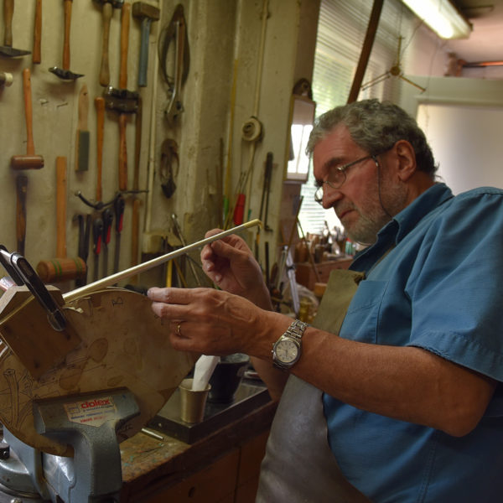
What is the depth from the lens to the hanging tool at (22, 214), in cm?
189.5
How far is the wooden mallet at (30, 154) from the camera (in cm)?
182.9
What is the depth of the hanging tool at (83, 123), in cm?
205.5
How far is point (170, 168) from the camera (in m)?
2.561
